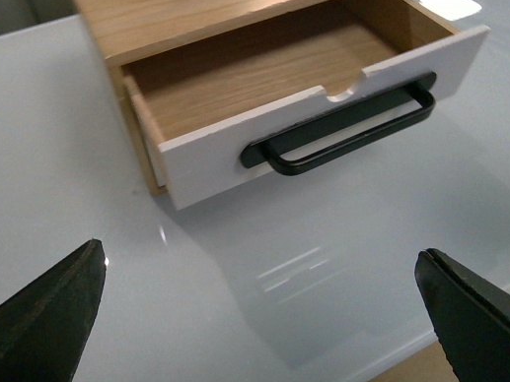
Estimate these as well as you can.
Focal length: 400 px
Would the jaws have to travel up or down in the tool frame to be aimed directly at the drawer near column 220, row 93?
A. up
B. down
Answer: B
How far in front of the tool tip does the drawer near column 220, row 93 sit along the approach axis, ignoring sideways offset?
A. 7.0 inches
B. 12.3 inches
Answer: B
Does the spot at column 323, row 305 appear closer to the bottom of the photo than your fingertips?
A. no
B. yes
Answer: B
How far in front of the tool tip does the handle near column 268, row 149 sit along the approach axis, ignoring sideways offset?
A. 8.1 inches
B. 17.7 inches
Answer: A
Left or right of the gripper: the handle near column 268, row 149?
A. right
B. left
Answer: A
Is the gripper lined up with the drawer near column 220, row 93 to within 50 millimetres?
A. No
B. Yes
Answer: A
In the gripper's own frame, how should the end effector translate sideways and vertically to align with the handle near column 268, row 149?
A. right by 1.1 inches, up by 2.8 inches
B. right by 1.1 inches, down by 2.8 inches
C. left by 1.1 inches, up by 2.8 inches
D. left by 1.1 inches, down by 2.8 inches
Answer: B
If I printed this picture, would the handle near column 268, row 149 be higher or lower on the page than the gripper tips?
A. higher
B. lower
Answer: A
